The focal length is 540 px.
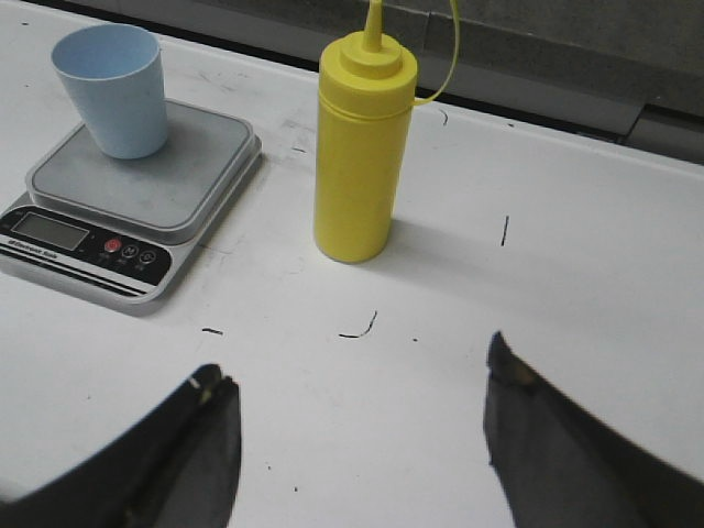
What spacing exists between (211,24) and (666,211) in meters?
0.517

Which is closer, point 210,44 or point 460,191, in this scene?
point 460,191

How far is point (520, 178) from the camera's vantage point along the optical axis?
52.9 cm

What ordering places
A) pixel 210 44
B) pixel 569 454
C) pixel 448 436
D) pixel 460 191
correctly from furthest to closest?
pixel 210 44 → pixel 460 191 → pixel 448 436 → pixel 569 454

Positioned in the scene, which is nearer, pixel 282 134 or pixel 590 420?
pixel 590 420

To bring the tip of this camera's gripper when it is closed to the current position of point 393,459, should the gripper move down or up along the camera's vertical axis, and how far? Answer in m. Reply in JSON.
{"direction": "down", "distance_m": 0.101}

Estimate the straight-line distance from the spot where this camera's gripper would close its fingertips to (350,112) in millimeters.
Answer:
243

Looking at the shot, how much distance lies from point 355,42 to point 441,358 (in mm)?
226

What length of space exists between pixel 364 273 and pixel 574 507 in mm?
370

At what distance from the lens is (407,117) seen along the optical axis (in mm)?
347

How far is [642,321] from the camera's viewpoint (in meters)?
0.431

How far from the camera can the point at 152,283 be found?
39.5cm

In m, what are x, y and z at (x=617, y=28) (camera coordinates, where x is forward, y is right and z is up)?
(0.529, 0.261, 0.216)

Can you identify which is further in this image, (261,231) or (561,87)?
(561,87)

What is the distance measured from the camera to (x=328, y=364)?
0.389 m

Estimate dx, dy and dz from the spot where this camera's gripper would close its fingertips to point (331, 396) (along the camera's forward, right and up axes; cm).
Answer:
(25.7, -1.5, -6.8)

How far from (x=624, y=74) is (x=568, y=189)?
0.378ft

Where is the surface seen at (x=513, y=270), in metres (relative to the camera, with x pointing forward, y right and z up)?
(0.457, 0.138, -0.016)

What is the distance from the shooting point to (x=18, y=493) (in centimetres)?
32.1

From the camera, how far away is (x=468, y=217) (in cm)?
49.2

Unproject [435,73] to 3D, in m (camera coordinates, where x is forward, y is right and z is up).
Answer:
(0.578, 0.092, 0.189)

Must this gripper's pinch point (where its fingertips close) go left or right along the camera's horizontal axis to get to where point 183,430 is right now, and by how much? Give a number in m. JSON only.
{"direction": "left", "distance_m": 0.029}

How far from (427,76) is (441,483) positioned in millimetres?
414

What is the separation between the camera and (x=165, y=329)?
1.301ft

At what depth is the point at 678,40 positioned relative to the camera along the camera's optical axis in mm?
522

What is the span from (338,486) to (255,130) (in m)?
0.350

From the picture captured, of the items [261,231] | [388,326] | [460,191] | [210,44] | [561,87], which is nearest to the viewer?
[388,326]
